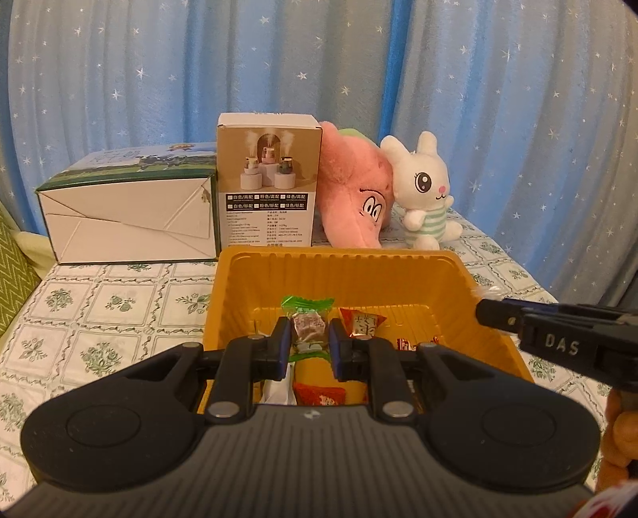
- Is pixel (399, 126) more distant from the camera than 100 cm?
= No
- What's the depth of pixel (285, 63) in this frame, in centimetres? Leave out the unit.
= 55.3
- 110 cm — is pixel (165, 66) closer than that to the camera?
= Yes
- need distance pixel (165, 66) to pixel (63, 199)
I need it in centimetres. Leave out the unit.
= 43.4
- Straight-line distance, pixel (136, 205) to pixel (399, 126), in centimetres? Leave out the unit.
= 51.4
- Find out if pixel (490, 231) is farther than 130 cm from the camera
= No
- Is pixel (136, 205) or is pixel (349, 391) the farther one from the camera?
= pixel (136, 205)
